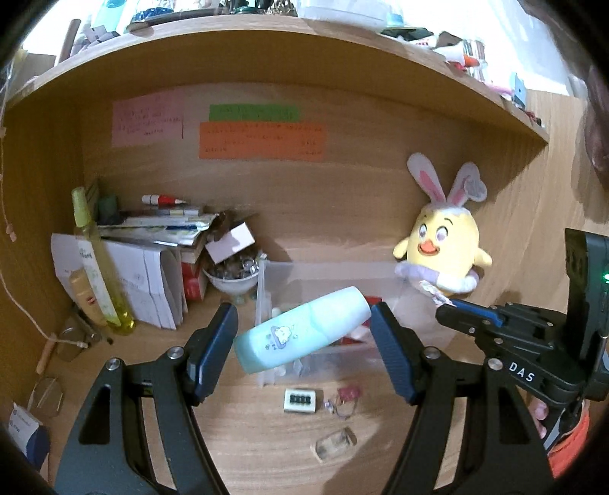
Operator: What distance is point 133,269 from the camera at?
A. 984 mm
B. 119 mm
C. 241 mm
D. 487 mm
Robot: C
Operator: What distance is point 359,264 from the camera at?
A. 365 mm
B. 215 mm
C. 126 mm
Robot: A
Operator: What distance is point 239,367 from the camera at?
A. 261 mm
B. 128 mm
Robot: A
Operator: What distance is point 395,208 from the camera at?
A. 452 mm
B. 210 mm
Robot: A
